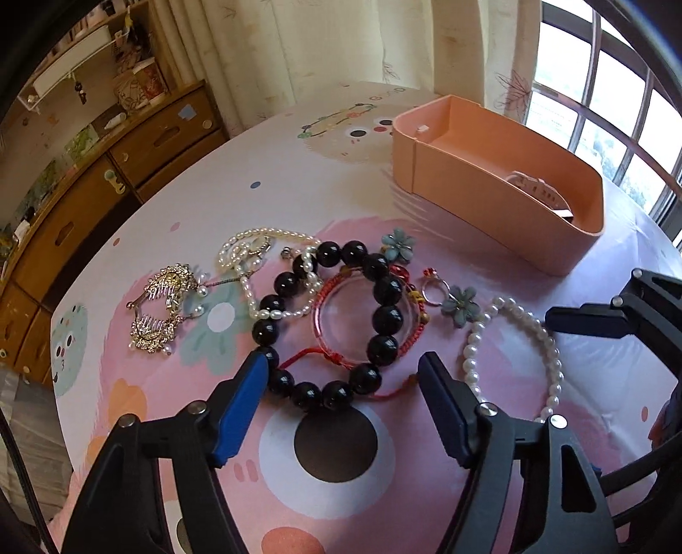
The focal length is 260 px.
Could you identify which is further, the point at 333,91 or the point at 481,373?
the point at 333,91

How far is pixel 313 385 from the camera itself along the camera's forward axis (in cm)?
11.9

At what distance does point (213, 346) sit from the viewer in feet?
0.48

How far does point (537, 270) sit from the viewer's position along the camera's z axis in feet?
0.47

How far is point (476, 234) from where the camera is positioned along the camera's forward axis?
0.16 meters

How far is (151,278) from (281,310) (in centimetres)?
14.2

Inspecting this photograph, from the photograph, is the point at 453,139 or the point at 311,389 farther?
the point at 453,139

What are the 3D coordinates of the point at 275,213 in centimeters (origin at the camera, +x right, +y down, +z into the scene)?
(-5.2, -6.1, 20.1)

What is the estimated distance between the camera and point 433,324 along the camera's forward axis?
0.14 m

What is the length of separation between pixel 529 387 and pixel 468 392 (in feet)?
0.22

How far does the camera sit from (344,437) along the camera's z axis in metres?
0.11

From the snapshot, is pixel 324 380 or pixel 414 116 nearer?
pixel 324 380

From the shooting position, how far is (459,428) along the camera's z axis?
6.6cm

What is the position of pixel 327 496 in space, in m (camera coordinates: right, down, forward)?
(-0.006, 0.100, 0.098)

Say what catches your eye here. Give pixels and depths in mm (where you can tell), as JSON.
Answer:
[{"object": "red cord bracelet", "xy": [323, 353]}, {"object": "pearl necklace", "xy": [255, 252]}, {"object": "clear pink bangle", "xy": [362, 315]}, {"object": "small ring", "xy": [435, 291]}, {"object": "gold hair comb", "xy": [164, 307], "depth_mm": 168}, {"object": "black bead bracelet", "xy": [330, 324]}]

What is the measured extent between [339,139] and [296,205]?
0.375ft

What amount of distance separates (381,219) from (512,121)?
175 millimetres

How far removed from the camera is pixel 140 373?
0.14 metres
